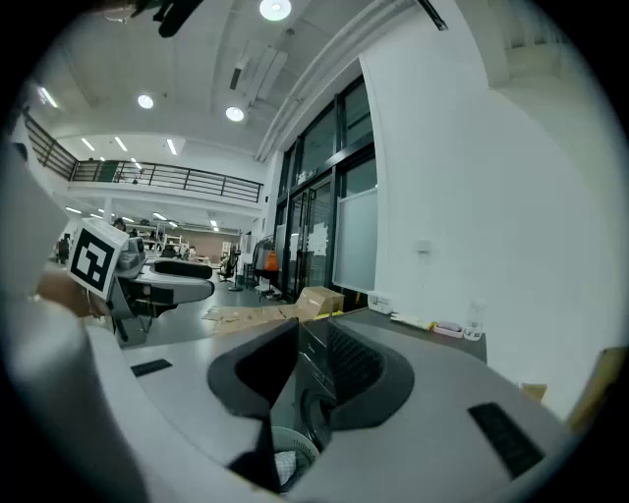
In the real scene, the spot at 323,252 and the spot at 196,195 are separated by 4.1 meters, point to point.
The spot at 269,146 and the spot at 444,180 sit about 4.9 meters from each other.
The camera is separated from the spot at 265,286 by 3.4 meters.
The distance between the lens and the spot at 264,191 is 4.5 meters.
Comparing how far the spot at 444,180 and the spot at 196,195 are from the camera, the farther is the spot at 196,195.
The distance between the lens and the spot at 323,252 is 2.2 meters.
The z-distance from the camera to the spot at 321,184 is 2.4 meters.
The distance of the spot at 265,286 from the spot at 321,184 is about 2.6 meters.
